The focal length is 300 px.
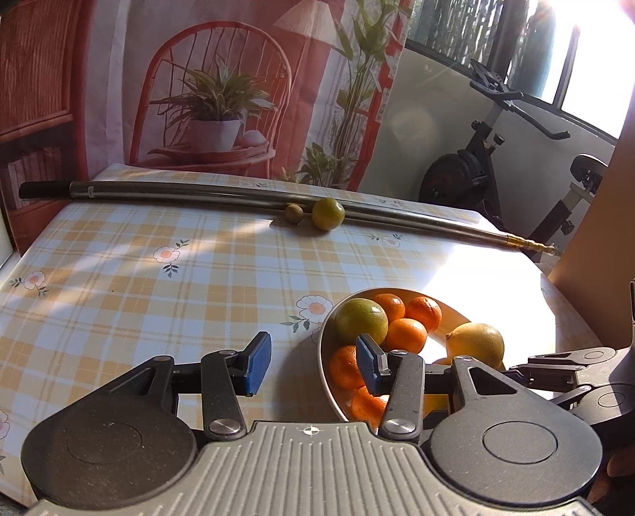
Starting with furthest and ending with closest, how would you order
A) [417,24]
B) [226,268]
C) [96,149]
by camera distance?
[417,24] > [96,149] > [226,268]

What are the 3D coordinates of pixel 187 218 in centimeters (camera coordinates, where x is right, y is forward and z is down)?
(-16.8, 37.5, -6.8)

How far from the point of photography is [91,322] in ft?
0.687

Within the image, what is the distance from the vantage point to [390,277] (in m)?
0.373

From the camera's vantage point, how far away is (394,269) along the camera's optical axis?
1.279 ft

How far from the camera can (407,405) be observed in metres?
0.068

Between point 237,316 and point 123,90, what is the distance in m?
0.532

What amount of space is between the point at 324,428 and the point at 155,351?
0.202m

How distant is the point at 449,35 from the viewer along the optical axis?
3.931ft

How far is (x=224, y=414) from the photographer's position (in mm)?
64

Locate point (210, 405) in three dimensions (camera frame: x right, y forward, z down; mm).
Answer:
(-26, 67, 35)

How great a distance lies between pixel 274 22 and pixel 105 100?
43.3 cm

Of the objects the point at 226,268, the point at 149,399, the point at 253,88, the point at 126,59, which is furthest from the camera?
the point at 253,88

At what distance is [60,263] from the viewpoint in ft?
0.813

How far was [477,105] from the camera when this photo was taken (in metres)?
1.338

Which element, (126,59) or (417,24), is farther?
(417,24)

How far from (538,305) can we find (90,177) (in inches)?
35.80

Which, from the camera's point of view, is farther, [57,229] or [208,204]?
[208,204]

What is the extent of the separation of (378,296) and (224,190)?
10.54 inches

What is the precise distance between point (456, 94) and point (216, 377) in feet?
5.918

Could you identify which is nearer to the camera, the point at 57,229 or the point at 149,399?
the point at 149,399

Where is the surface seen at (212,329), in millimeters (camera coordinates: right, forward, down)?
(-86, 247, 53)

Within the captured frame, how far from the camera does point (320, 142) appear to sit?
927mm
